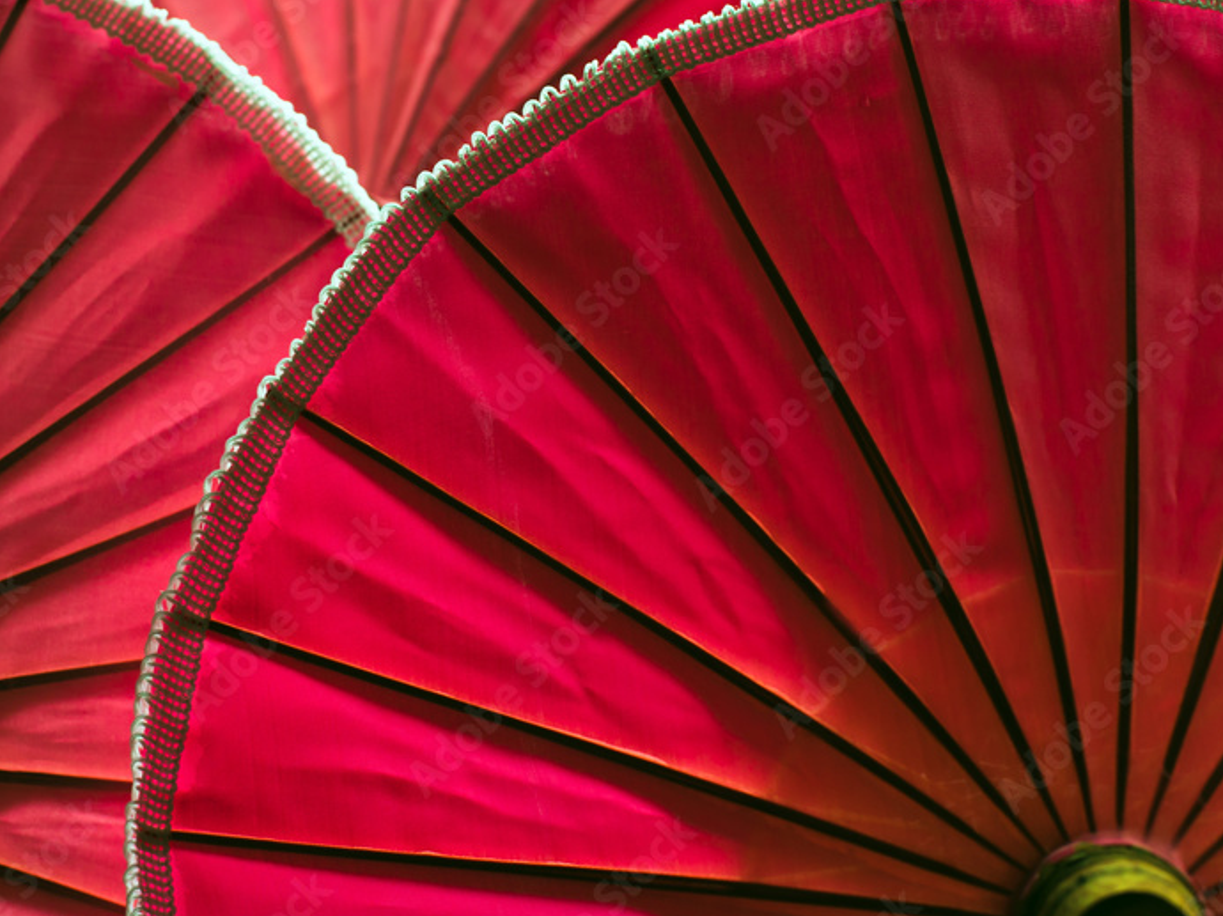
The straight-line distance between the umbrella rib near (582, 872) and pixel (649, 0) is six hundred nine millimetres.
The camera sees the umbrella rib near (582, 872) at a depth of nine hundred thirty-four millimetres.
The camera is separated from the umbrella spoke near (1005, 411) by nine hundred three millimetres.
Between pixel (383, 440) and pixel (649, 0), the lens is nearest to pixel (383, 440).
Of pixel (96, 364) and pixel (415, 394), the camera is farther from pixel (96, 364).
